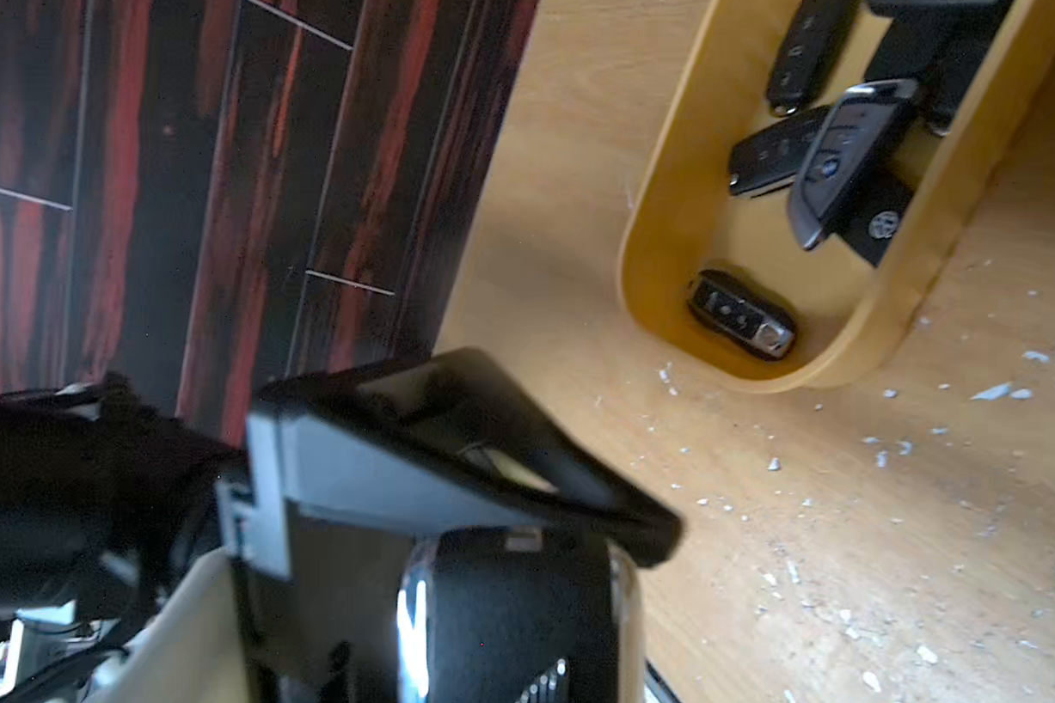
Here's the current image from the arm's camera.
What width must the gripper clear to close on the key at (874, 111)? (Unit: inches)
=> 1.3
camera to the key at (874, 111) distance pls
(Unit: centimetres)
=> 28.2
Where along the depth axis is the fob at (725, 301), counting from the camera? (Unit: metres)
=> 0.350
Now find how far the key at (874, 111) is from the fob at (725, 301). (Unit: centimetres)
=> 10.9
